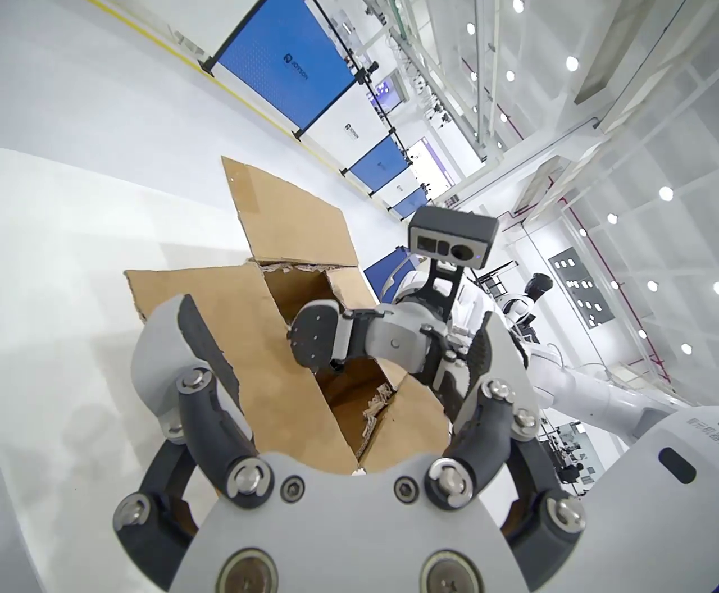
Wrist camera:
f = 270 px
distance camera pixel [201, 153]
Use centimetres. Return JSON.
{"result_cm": 173.6}

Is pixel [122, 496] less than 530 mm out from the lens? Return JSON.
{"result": true}

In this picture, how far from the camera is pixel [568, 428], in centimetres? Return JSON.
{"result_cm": 675.5}

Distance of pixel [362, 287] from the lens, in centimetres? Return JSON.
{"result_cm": 54.3}

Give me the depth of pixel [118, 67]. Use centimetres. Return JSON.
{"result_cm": 144.6}

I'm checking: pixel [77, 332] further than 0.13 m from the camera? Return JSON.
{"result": true}

